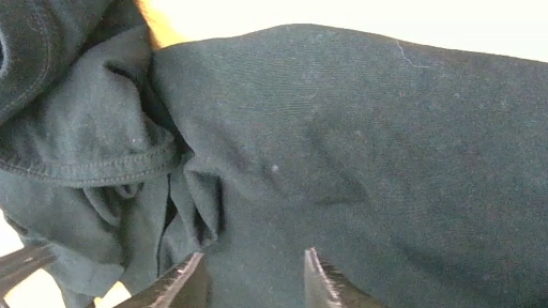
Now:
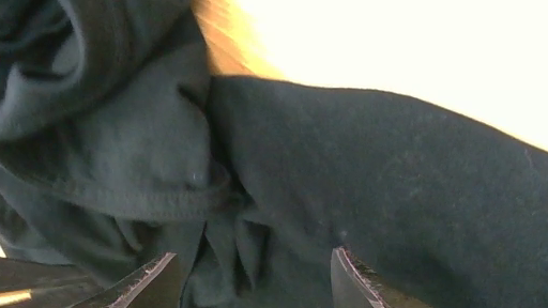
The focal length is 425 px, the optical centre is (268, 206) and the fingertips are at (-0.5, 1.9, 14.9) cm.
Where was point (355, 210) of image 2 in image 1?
[279, 141]
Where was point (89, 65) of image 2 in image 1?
[14, 60]
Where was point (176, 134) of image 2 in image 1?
[110, 105]
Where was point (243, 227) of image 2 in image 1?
[192, 179]
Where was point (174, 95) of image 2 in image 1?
[103, 71]
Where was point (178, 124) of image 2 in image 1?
[110, 96]
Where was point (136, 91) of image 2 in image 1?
[75, 74]
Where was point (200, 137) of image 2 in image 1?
[132, 104]
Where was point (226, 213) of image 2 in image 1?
[178, 170]
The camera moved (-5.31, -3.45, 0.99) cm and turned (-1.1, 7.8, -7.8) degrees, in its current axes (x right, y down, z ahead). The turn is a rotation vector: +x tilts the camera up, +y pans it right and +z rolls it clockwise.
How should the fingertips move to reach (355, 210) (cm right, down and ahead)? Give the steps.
In image 1: (279, 141)
Lens distortion: small
With the camera's turn undone = (279, 141) rotated by (1.1, -7.8, 7.8) degrees = (230, 130)
Disparity in x = 230 - 355 = -125 px
Pixels from centre = 230 - 268 = -38 px
Depth = (focal length · move right - pixels from centre · move ahead) / disparity = (425 · (-5.31) - (-38) · 0.99) / (-125) = (-2256.75 - (-37.62)) / (-125) = -2219.13 / (-125) = 17.8 cm
Right of the camera = (x - centre x) · depth / focal length = (355 - 268) · 17.8 / 425 = 3.6 cm
Down from the camera = (y - centre y) · depth / focal length = (210 - 206) · 17.8 / 425 = 0.2 cm
Offset = (right, down, depth) - fingertips = (3.6, 0.2, 17.8) - (-0.5, 1.9, 14.9) = (4.1, -1.7, 2.9) cm
Would the fingertips close on that exact spot? no
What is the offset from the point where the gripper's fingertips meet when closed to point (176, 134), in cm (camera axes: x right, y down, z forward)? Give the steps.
In image 1: (110, 105)
Lens distortion: small
With the camera's turn undone = (110, 105) rotated by (1.1, -7.8, 7.8) degrees = (57, 64)
Disparity in x = 57 - 176 = -119 px
Pixels from centre = 57 - 268 = -211 px
Depth = (focal length · move right - pixels from centre · move ahead) / disparity = (425 · (-5.31) - (-211) · 0.99) / (-119) = (-2256.75 - (-208.89)) / (-119) = -2047.86 / (-119) = 17.2 cm
Right of the camera = (x - centre x) · depth / focal length = (176 - 268) · 17.2 / 425 = -3.7 cm
Down from the camera = (y - centre y) · depth / focal length = (134 - 206) · 17.2 / 425 = -2.9 cm
Offset = (right, down, depth) - fingertips = (-3.7, -2.9, 17.2) - (-0.5, 1.9, 14.9) = (-3.2, -4.8, 2.3) cm
Would the fingertips close on that exact spot? no
